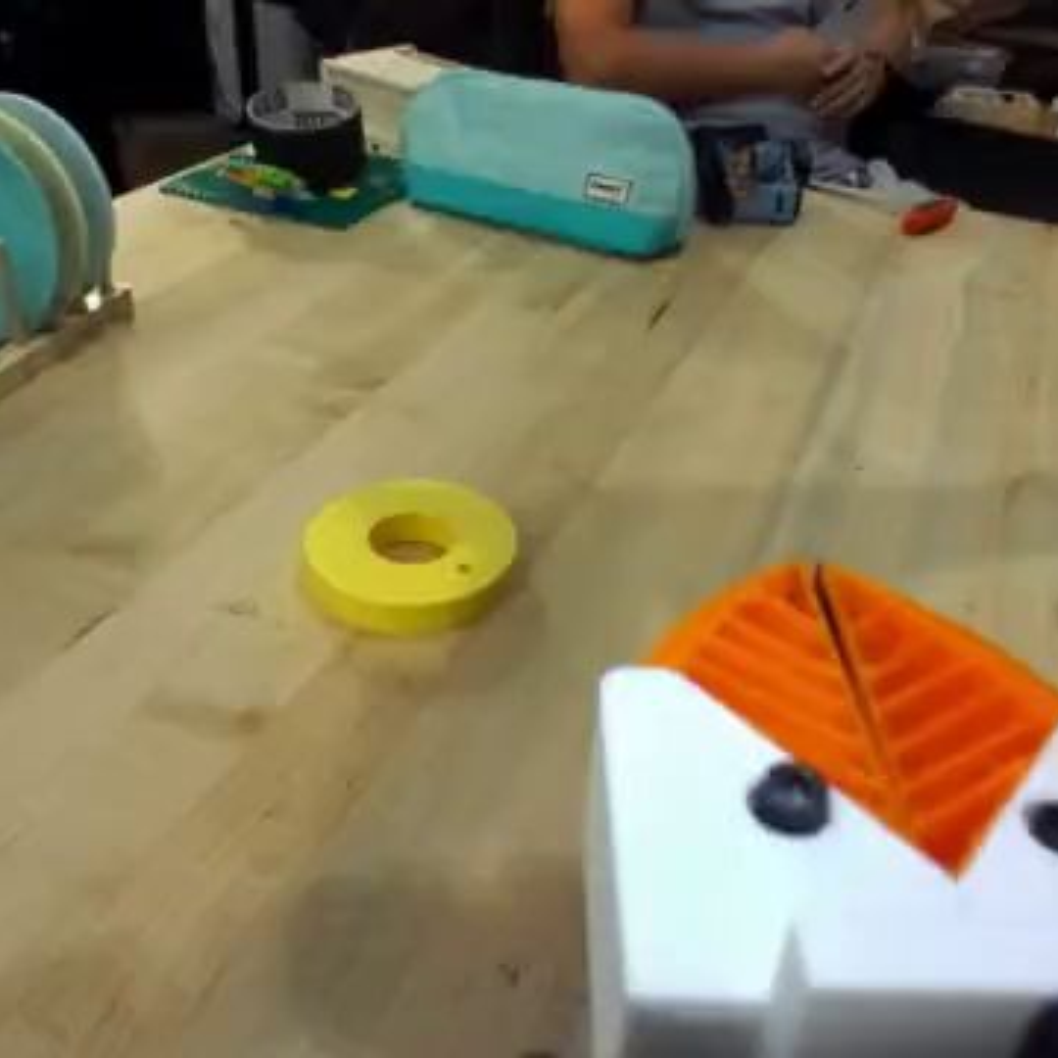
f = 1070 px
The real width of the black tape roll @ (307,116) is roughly 8.1cm.
